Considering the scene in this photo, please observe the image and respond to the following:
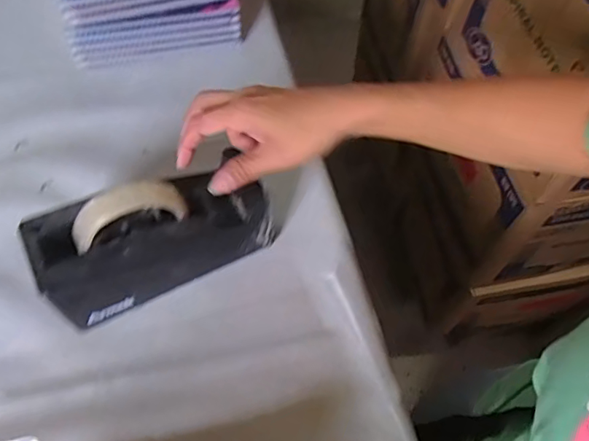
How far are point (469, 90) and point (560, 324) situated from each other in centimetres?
102.9

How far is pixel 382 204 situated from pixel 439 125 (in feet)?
3.005

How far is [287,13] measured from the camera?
170.6 centimetres

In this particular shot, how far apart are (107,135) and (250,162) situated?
0.864ft

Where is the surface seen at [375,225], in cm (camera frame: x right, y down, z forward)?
(20.4, 1.3, 131.2)

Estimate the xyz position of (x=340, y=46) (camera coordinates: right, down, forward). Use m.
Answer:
(0.151, -0.578, 1.727)

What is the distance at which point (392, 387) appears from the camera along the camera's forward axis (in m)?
0.446

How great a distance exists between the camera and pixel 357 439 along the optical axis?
433 mm

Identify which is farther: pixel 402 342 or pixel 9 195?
pixel 402 342

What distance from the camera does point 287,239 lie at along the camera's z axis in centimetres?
51.0

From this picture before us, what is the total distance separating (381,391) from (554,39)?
471 millimetres

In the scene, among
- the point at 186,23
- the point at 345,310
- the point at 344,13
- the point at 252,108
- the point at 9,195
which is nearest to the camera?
the point at 252,108

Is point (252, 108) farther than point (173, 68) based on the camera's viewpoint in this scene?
No

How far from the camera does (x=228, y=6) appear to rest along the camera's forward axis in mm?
606

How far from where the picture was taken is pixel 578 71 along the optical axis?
0.600 m

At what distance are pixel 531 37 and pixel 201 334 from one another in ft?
1.820

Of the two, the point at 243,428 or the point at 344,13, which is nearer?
the point at 243,428

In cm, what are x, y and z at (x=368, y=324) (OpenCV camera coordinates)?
(6.7, 9.5, 47.1)

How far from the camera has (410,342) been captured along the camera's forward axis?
1.360 m

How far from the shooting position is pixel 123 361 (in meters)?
0.456

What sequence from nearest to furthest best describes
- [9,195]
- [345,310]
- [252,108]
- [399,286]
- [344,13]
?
[252,108], [345,310], [9,195], [399,286], [344,13]

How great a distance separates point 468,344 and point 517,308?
276mm

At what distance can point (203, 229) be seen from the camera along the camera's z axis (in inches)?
17.78
